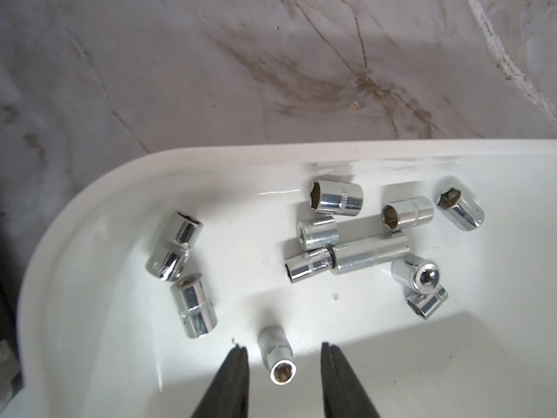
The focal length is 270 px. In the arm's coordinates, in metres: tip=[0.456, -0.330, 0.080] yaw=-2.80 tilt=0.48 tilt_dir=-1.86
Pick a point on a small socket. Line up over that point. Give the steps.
Small socket: pixel (278, 357)
Going straight down, the gripper lands at: (258, 297)
Error right in the picture ≈ 0.007 m
Error up in the picture ≈ -0.023 m
Picture right, in the arm's axes = (cos(yaw), sin(yaw)) = (cos(-2.80), sin(-2.80)) = (-0.942, -0.335)
Picture up, in the arm's axes = (-sin(yaw), cos(yaw)) = (0.335, -0.942)
Move = error right × picture right + error up × picture up = 0.007 × (-0.942, -0.335) + (-0.023) × (0.335, -0.942) = (-0.014, 0.019) m
New position = tip + move = (0.456, -0.330) + (-0.014, 0.019) = (0.442, -0.311) m
Length of the move = √((-0.014)² + 0.019²) = 0.024 m
Already lined up (within 0.02 m)? 0.024 ≥ 0.02, so no
